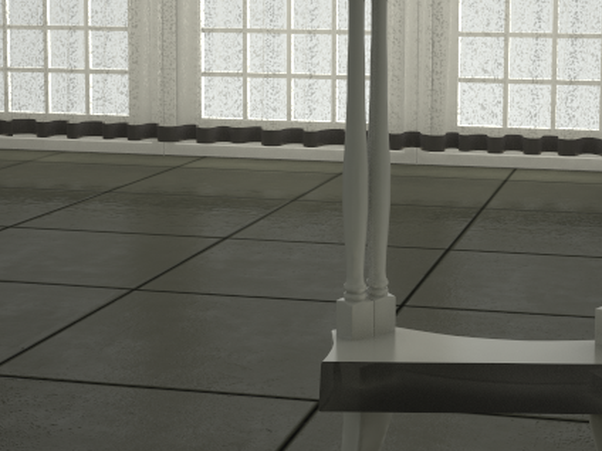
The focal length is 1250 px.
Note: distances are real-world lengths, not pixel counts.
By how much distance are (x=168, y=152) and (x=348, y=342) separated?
3.43 meters

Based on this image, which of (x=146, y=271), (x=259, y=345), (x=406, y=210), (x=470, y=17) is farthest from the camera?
(x=470, y=17)

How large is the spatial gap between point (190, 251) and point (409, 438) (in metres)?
1.39

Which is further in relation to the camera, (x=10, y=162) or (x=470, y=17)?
(x=10, y=162)

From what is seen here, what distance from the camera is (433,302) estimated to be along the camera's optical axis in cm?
261

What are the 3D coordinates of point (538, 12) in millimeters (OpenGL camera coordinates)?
(787, 706, -4072)

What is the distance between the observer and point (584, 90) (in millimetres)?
4126

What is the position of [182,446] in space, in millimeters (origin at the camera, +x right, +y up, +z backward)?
(-165, -310, -1817)

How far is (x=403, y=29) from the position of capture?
4.23m

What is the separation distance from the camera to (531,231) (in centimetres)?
335

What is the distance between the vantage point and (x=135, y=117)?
4554 mm

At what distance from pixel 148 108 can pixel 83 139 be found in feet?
1.64

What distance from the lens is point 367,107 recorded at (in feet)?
14.3

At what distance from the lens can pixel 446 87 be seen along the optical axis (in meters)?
4.22

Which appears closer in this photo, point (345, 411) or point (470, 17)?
point (345, 411)

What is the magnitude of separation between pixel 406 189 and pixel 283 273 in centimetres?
127

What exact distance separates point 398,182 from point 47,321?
76.6 inches

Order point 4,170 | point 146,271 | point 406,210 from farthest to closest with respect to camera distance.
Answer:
point 4,170 > point 406,210 > point 146,271

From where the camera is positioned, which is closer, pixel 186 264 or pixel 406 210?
pixel 186 264

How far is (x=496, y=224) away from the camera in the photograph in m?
3.46

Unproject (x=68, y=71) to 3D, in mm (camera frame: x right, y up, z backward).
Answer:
(-838, 559, -4582)

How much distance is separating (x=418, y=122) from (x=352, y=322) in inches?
112

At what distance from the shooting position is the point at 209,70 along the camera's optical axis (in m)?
4.43
